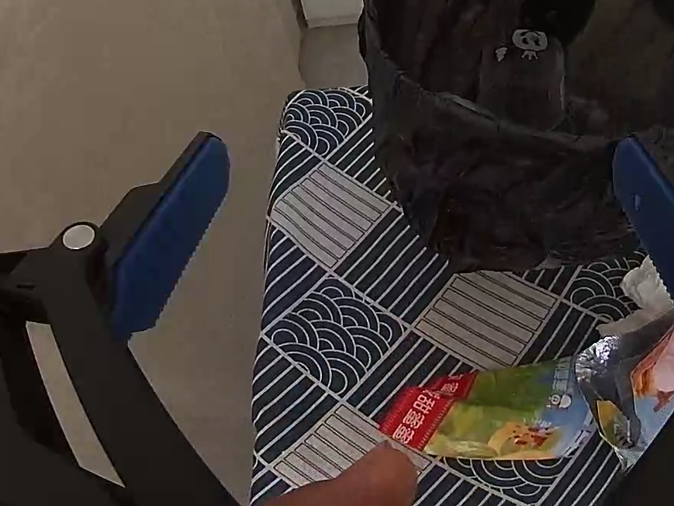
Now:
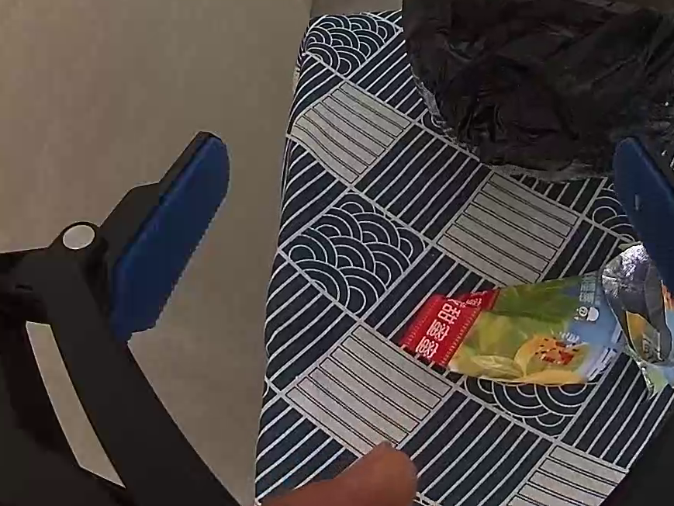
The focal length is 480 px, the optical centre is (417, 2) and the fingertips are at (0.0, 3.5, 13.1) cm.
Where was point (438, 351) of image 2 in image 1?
[414, 437]
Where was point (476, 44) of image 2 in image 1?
[441, 170]
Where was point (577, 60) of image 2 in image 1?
[542, 189]
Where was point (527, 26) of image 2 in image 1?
[492, 157]
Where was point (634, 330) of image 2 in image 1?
[605, 416]
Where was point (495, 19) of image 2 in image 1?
[460, 148]
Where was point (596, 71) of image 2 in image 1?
[562, 197]
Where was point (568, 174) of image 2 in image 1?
[544, 265]
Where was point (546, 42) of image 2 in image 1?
[511, 172]
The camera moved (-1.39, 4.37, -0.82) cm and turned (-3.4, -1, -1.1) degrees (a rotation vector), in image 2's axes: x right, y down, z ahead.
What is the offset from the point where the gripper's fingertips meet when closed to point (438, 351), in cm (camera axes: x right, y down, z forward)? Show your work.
Same point in image 1: (414, 437)
Lens distortion: too large to triangulate
Estimated depth: about 20.0 cm
Right of the camera: about 1.1 cm
Down from the camera: about 18.1 cm
From the fingertips = (right, down, depth) - fingertips = (1.1, 18.1, 20.0) - (0.0, 3.5, 13.1) = (1.1, 14.6, 6.9) cm
Between the fingers? no
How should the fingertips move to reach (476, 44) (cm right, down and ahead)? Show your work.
Same point in image 1: (441, 170)
Lens distortion: too large to triangulate
Estimated depth: about 22.0 cm
Right of the camera = (x - centre x) * depth / focal length = (476 - 417) * 22.0 / 480 = 2.7 cm
Down from the camera = (y - centre y) * depth / focal length = (44 - 2) * 22.0 / 480 = 1.9 cm
From the fingertips = (right, down, depth) - fingertips = (2.7, 1.9, 22.0) - (0.0, 3.5, 13.1) = (2.7, -1.6, 8.9) cm
Between the fingers? no
